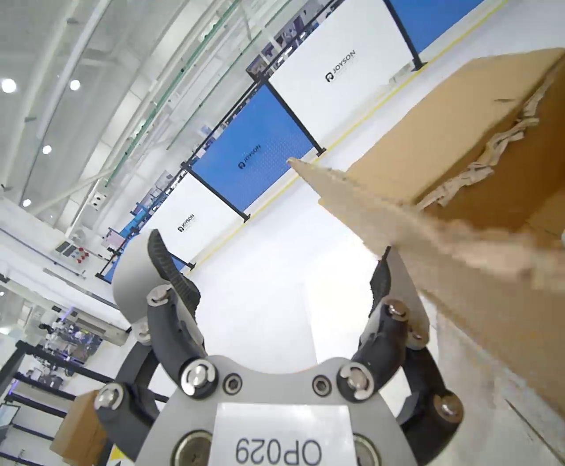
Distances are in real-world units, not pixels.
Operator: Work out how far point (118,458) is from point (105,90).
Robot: approx 834 centimeters
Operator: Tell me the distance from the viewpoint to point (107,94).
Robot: Close to 580 centimeters.
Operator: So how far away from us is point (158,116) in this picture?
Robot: The depth is 798 centimeters.
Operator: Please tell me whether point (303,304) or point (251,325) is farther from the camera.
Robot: Point (251,325) is more distant.
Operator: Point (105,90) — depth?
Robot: I'd say 567 centimeters.
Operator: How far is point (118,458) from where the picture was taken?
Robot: About 64 centimeters.
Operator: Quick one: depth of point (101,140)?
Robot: Approximately 724 centimeters.
